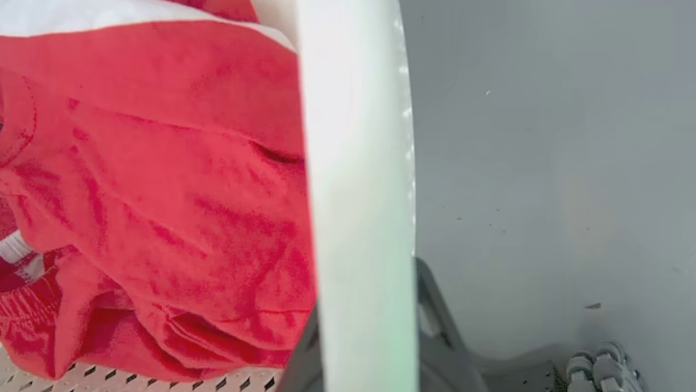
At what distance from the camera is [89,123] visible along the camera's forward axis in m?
0.224

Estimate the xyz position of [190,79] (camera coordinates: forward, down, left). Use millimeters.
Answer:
(200, -44, 60)

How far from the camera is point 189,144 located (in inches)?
8.33

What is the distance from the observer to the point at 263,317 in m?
0.224

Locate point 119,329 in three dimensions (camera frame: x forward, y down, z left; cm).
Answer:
(25.4, 6.7, 11.5)

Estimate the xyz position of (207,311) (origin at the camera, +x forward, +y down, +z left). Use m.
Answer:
(0.220, 0.050, 0.061)

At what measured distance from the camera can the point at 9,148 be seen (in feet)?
0.803

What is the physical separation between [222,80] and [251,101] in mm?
13

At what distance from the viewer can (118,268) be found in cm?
22.8

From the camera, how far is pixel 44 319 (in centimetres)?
25.6

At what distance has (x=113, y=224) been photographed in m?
0.230

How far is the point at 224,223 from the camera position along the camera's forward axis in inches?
8.42

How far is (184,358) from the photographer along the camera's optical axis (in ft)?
0.764
